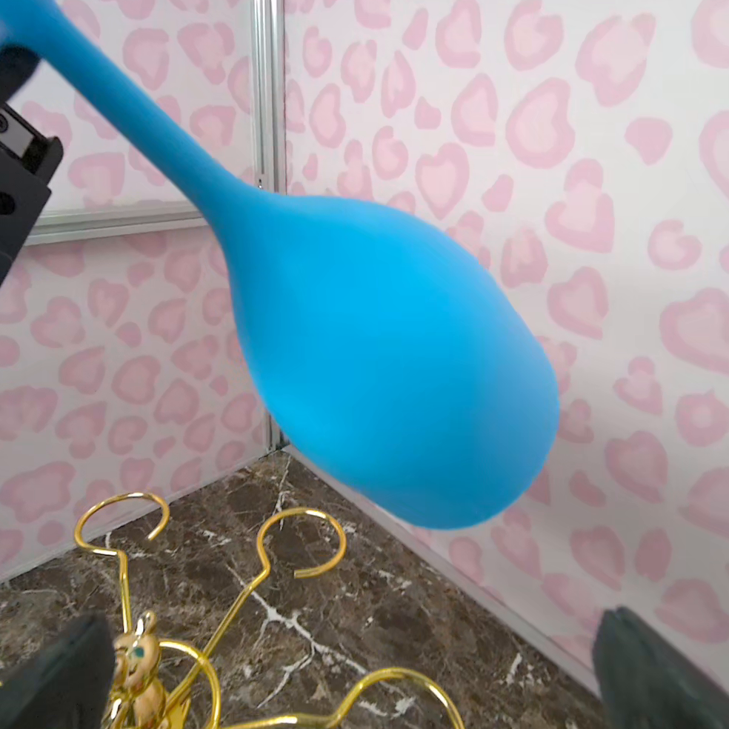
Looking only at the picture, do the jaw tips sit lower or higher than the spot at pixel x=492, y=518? lower
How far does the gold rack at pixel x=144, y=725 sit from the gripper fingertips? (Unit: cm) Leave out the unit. 15.2
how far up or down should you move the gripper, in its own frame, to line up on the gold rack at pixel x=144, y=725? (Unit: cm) down by 11.9
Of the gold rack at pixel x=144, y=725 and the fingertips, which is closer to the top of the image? the fingertips
